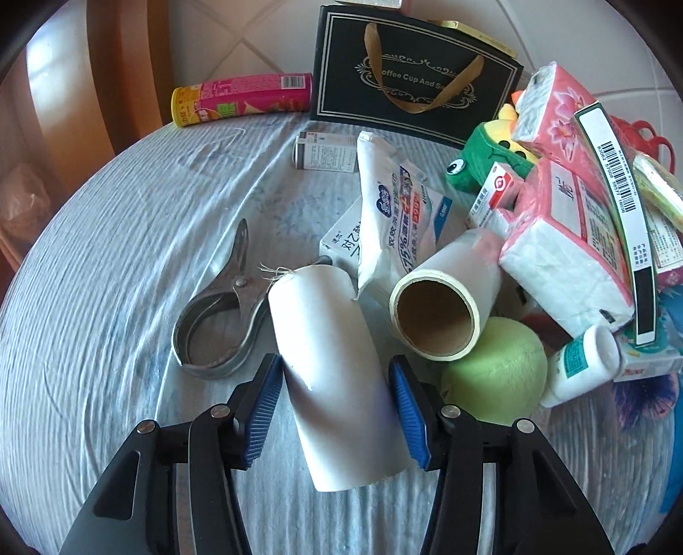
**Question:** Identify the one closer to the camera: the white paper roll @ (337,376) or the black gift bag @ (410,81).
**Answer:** The white paper roll.

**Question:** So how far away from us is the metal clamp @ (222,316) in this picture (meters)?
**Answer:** 0.15m.

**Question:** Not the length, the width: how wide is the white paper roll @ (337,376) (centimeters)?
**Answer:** 4cm.

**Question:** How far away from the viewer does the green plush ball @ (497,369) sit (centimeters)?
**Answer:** 11cm.

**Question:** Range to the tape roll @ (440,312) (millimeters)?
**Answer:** 124mm.

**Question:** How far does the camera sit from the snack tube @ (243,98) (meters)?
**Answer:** 0.28m.

